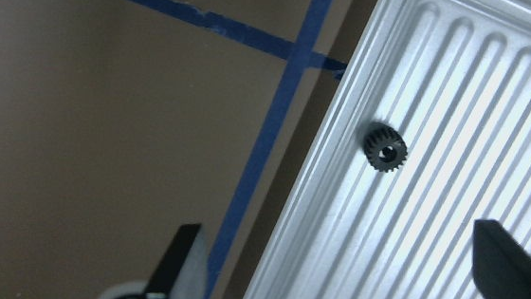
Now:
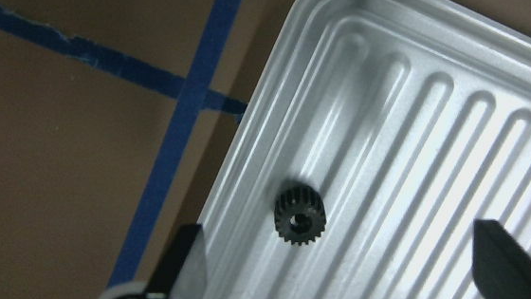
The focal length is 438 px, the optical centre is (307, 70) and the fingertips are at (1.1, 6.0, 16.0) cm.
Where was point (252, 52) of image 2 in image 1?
[348, 21]
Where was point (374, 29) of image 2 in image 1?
[445, 0]
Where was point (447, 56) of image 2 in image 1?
[501, 20]
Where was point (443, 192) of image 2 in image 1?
[496, 128]
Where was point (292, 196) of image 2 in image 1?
[380, 133]
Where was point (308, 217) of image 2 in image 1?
[393, 149]
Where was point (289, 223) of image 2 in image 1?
[378, 155]
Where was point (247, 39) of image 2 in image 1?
[344, 10]
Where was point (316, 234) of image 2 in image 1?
[399, 163]
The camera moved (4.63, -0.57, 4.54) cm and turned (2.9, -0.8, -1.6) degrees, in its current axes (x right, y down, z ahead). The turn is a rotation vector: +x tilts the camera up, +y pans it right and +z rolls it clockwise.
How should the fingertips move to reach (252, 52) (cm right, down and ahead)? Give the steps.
In image 1: (348, 21)
Lens distortion: small
With the camera's turn undone = (348, 21) rotated by (-2.9, 0.8, 1.6) degrees = (355, 45)
Shift in x = 355 - 252 = 103 px
Pixels from centre = 355 - 307 = 48 px
Depth = (focal length * move right - pixels from centre * move ahead) / shift = (438 * 4.63 - 48 * 4.54) / 103 = (2027.94 - 217.92) / 103 = 1810.02 / 103 = 17.6 cm
Right of the camera = (x - centre x) * depth / focal length = (252 - 307) * 17.6 / 438 = -2.2 cm
Down from the camera = (y - centre y) * depth / focal length = (52 - 70) * 17.6 / 438 = -0.7 cm
From the fingertips = (right, down, depth) - fingertips = (-2.2, -0.7, 17.6) - (1.1, 6.0, 16.0) = (-3.3, -6.7, 1.6) cm
Between the fingers? no
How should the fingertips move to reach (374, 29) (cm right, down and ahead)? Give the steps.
In image 1: (445, 0)
Lens distortion: small
With the camera's turn undone = (445, 0) rotated by (-2.9, 0.8, 1.6) degrees = (452, 26)
Shift in x = 452 - 374 = 78 px
Pixels from centre = 452 - 307 = 145 px
Depth = (focal length * move right - pixels from centre * move ahead) / shift = (438 * 4.63 - 145 * 4.54) / 78 = (2027.94 - 658.3) / 78 = 1369.64 / 78 = 17.6 cm
Right of the camera = (x - centre x) * depth / focal length = (374 - 307) * 17.6 / 438 = 2.7 cm
Down from the camera = (y - centre y) * depth / focal length = (29 - 70) * 17.6 / 438 = -1.6 cm
From the fingertips = (right, down, depth) - fingertips = (2.7, -1.6, 17.6) - (1.1, 6.0, 16.0) = (1.6, -7.6, 1.6) cm
Between the fingers? no
